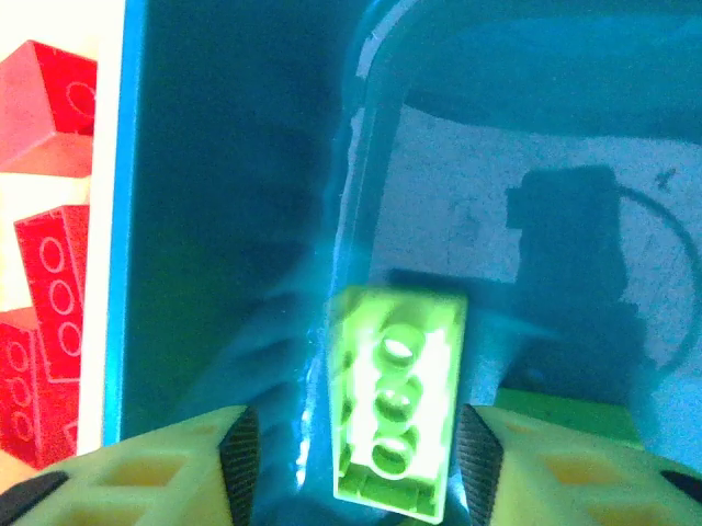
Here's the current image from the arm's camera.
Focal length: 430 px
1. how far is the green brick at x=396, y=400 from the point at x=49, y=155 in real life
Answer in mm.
142
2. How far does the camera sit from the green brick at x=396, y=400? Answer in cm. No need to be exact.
12
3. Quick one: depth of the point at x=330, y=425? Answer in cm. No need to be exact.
14
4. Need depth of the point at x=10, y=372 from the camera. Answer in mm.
177
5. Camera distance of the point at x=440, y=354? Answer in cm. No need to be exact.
11
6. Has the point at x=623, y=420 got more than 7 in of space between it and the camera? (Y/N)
N
